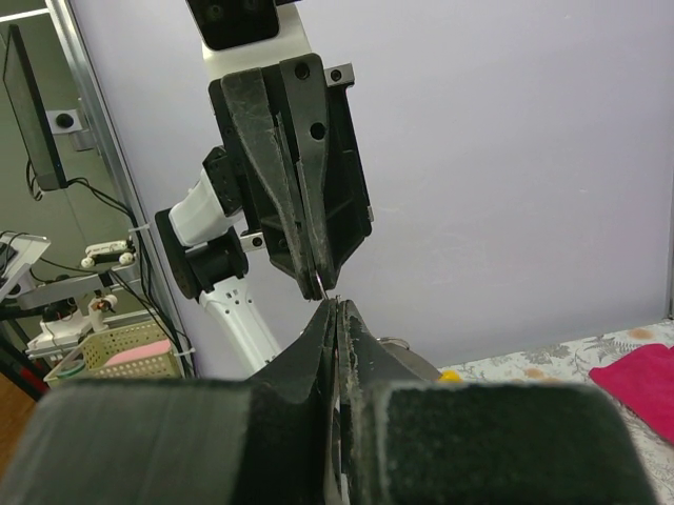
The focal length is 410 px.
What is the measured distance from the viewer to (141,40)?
659mm

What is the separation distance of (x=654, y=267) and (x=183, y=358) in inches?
38.52

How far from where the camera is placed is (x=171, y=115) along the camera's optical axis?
0.696 m

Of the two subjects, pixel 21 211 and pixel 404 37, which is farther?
pixel 21 211

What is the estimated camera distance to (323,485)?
0.229 ft

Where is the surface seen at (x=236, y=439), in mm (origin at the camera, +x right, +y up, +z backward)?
(-8, -14, -31)

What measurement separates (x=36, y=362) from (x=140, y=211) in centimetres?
118.2

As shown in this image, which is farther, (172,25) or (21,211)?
(21,211)

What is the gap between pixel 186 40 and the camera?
2.170 feet

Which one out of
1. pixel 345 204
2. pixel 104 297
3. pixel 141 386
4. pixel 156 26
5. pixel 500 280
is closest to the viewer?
pixel 141 386

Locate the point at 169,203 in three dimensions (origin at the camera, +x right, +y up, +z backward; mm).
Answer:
(-310, 97, -742)

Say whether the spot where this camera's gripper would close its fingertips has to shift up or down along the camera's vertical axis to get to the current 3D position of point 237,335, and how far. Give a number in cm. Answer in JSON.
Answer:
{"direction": "down", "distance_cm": 8.1}

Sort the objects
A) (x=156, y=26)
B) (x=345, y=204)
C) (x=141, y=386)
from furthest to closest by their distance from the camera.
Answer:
(x=156, y=26) > (x=345, y=204) > (x=141, y=386)

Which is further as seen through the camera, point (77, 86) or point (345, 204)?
point (77, 86)

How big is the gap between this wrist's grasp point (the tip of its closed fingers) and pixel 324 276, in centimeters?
2.2

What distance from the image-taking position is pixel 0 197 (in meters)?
2.186

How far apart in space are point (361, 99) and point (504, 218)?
0.352 metres

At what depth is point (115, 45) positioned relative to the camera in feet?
2.162

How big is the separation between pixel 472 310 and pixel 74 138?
0.797m

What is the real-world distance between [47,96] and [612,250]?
1076 mm

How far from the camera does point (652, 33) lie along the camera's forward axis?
27.62 inches

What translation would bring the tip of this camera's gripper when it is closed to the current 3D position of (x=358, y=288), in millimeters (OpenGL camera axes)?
(36, -44, -671)

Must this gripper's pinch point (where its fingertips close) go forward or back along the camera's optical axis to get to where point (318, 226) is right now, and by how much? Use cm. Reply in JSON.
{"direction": "forward", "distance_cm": 2.6}

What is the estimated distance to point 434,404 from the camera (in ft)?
0.109

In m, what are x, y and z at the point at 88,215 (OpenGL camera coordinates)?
(-1.372, 0.230, -2.228)

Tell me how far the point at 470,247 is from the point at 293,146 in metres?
0.668

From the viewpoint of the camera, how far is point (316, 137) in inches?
7.92
